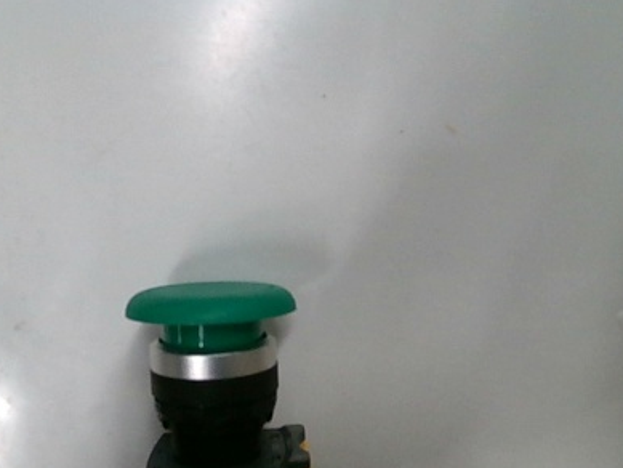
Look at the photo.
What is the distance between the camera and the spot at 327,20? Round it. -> approx. 18cm
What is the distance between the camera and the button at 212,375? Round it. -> approx. 13cm
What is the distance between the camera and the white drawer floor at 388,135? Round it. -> approx. 18cm
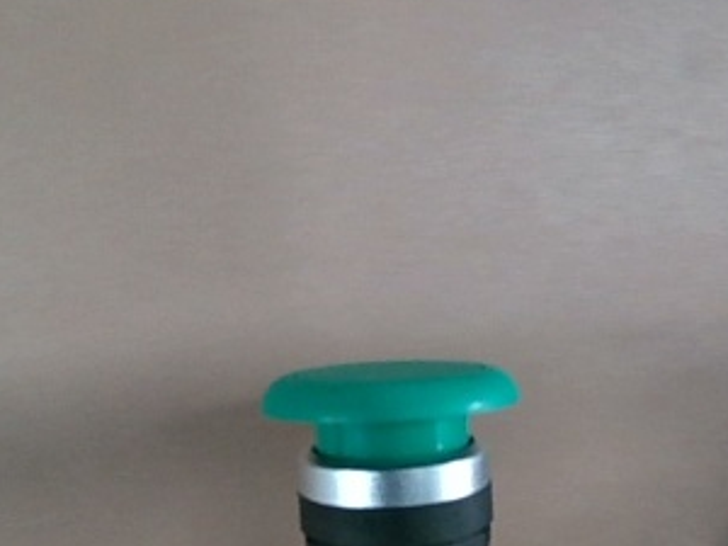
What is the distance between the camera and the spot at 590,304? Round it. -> approx. 22cm
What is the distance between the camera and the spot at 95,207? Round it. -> approx. 24cm
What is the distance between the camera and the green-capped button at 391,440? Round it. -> approx. 14cm
